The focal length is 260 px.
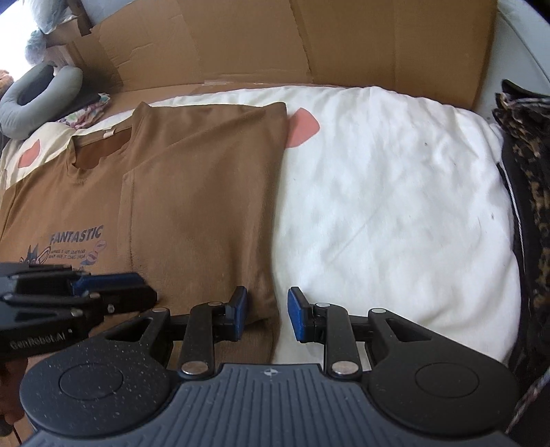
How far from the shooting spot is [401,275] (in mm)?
157

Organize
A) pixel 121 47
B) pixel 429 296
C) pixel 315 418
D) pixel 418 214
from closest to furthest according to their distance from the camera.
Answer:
pixel 315 418 < pixel 429 296 < pixel 418 214 < pixel 121 47

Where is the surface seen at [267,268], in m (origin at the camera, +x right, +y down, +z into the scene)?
(-0.004, 0.026, 0.177)

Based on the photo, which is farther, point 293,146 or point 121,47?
point 121,47

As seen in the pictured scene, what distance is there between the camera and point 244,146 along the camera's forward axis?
245mm

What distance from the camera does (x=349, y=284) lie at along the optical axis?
6.48 inches

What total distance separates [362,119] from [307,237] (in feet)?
0.48

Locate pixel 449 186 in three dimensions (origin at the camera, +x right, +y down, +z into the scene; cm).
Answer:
(15.1, -3.8, 18.0)

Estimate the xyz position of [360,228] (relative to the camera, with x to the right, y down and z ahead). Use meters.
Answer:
(0.065, -0.002, 0.183)

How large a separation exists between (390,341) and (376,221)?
0.13m

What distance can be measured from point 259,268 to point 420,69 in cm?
29.7

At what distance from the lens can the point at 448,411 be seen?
0.04 m

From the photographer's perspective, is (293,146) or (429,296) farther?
(293,146)

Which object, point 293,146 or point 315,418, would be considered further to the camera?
point 293,146

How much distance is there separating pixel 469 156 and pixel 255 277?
22.8 centimetres

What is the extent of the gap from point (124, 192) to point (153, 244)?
9.8 centimetres

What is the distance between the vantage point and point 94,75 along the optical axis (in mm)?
489

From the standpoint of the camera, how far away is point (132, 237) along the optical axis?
216 millimetres

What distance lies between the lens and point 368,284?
0.529ft

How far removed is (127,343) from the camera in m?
0.06

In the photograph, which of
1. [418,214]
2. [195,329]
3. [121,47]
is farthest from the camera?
[121,47]

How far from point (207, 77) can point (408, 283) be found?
464 mm

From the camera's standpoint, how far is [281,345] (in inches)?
6.01
